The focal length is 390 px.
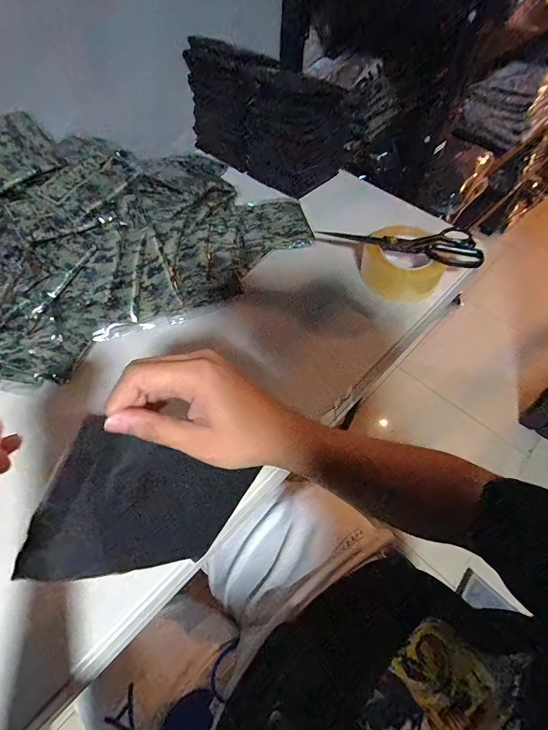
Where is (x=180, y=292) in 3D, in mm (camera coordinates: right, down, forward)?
(-135, -105, 560)

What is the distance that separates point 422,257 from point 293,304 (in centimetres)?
22.2

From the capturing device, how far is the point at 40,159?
529 millimetres

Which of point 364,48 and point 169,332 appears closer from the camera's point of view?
point 169,332

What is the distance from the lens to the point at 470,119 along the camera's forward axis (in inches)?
49.84

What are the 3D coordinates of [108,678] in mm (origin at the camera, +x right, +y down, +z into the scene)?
(-196, 371, 459)

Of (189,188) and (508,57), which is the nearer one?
(189,188)

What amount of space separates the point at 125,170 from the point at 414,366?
1110 millimetres

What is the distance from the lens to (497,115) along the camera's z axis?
3.875 feet

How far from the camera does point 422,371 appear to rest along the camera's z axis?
4.437 feet

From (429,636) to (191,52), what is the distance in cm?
93.9

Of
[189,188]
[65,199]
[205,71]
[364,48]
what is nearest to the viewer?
[65,199]

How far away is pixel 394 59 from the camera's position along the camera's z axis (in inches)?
31.24

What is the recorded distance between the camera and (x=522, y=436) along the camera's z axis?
4.178 feet

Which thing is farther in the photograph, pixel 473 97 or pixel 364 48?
pixel 473 97

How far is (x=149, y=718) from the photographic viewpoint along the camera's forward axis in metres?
0.436

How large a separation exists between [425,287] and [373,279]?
3.18 inches

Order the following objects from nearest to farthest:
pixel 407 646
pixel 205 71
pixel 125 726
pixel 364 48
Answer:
pixel 407 646, pixel 125 726, pixel 205 71, pixel 364 48

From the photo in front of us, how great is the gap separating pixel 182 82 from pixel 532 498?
0.878 m

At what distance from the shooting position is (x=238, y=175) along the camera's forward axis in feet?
2.566

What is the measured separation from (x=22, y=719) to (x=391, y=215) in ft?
2.854

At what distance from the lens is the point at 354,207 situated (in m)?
0.830

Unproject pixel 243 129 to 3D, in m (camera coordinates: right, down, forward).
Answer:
(-0.057, -0.443, 0.729)
